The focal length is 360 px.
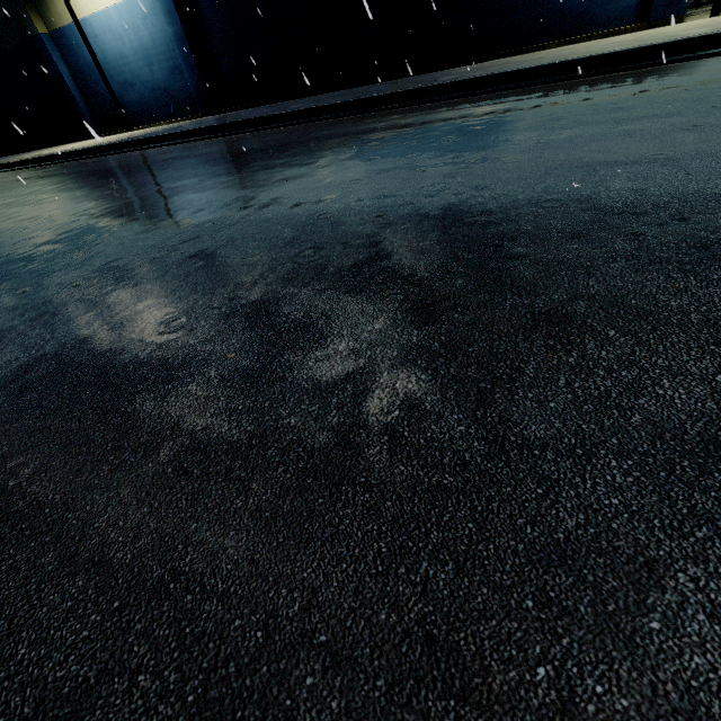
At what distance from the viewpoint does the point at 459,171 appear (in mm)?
3326

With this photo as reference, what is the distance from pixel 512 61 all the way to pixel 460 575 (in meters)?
12.6

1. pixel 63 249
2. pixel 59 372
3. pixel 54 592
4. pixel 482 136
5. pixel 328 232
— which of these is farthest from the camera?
pixel 482 136

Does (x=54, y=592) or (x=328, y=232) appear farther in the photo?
(x=328, y=232)

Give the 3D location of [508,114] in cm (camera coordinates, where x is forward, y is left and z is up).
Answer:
(514, -211, 351)

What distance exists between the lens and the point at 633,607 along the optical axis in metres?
0.72

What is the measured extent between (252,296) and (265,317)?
28 cm

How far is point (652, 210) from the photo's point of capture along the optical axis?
2043 millimetres

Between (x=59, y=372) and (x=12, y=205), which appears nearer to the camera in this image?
(x=59, y=372)

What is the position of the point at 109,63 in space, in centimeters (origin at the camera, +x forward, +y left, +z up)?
(2031, 1412, 1673)

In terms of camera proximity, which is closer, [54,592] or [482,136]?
[54,592]

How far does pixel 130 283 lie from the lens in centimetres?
259

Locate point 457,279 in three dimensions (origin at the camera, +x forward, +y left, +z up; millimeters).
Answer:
(1824, -493, 408)

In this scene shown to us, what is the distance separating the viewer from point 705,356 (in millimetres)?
1173

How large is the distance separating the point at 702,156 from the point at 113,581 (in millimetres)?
4019

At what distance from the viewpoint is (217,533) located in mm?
996

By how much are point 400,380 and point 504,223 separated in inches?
59.4

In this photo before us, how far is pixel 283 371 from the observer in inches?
59.1

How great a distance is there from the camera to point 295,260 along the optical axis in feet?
7.81

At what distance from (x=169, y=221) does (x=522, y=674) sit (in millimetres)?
4386

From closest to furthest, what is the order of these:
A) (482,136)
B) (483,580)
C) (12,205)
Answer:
(483,580), (482,136), (12,205)

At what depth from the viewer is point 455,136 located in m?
4.57

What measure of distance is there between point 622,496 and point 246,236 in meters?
2.95
